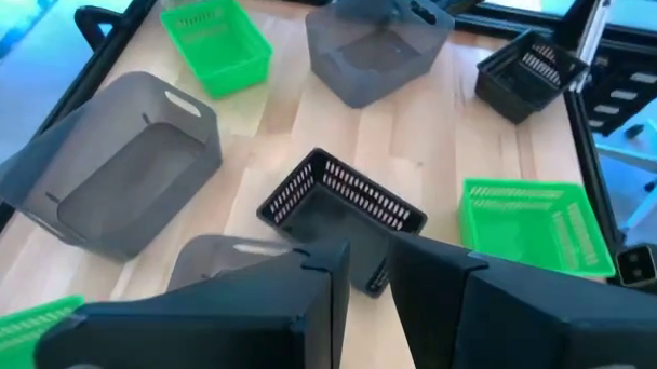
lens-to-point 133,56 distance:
56.1 cm
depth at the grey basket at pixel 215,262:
39.3 cm
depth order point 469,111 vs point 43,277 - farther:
point 469,111
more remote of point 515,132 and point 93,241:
point 515,132
